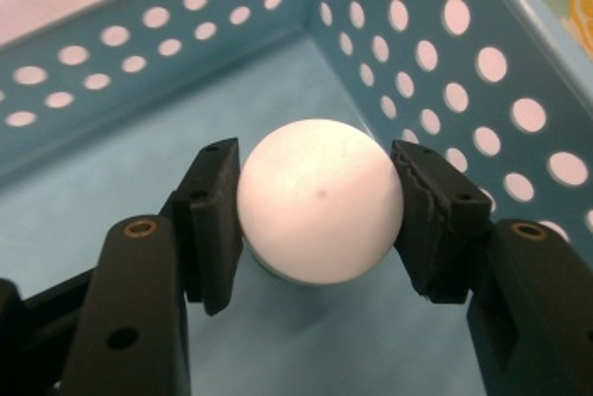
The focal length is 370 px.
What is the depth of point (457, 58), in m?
0.098
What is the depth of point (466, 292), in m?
0.083
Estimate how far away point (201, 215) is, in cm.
7.3
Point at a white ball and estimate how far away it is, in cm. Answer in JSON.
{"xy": [321, 200], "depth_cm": 8.0}
